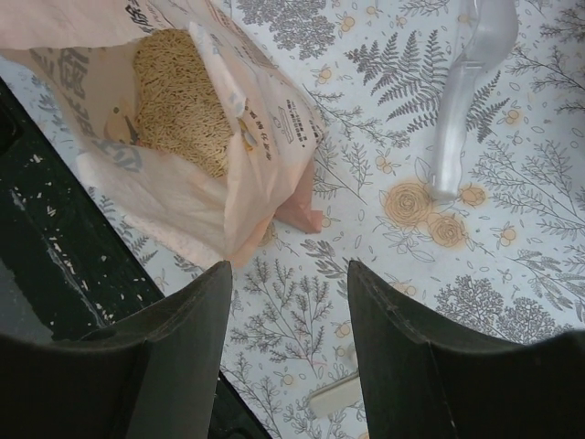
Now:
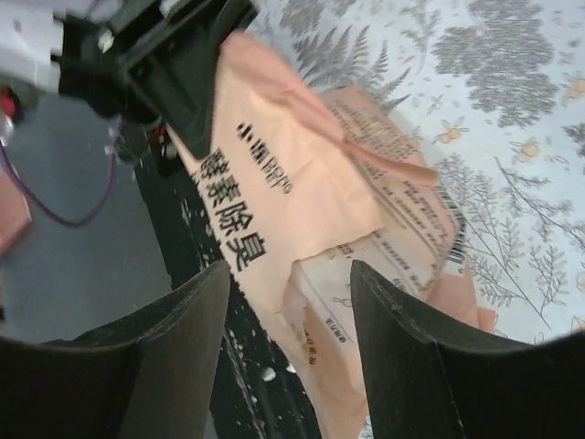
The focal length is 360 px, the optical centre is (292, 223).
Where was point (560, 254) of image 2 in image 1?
[361, 147]
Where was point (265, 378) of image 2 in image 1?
hidden
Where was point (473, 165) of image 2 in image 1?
hidden
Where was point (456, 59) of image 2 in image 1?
[257, 11]
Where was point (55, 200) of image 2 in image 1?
out of view
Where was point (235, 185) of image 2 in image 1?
moved
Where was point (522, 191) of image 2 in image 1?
[326, 106]
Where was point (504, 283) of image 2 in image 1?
[329, 179]
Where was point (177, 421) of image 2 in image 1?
on the gripper
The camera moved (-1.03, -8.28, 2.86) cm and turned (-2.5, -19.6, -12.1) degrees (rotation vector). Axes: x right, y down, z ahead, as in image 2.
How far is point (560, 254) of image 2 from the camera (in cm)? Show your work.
In image 1: (361, 147)
Lens distortion: small
With the camera's turn undone = (361, 147) rotated by (2.5, 19.6, 12.1) degrees = (524, 151)
Parallax in y = 151 - 254 = -103 px
Pixels from centre = 151 - 223 = -72 px
Depth = (focal length · move down - pixels from centre · move ahead) / parallax = (360 · (-8.28) - (-72) · 2.86) / (-103) = (-2980.8 - (-205.92)) / (-103) = -2774.88 / (-103) = 26.9 cm
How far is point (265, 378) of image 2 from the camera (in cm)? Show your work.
In image 1: hidden, so can't triangulate
Depth ≈ 36.7 cm
